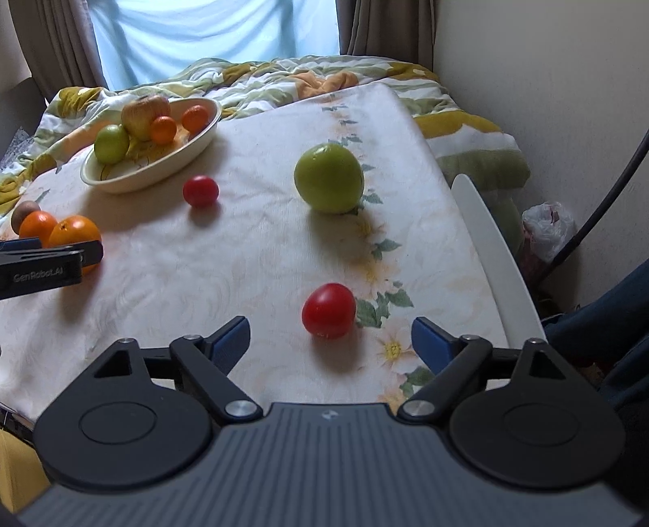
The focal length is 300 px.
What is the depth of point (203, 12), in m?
1.04
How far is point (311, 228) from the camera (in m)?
0.23
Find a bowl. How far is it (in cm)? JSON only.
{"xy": [142, 158], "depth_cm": 31.4}
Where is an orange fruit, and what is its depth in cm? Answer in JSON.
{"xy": [163, 127], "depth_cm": 30.8}
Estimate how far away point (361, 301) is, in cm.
18.9
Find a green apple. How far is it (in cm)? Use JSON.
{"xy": [327, 174], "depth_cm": 21.0}
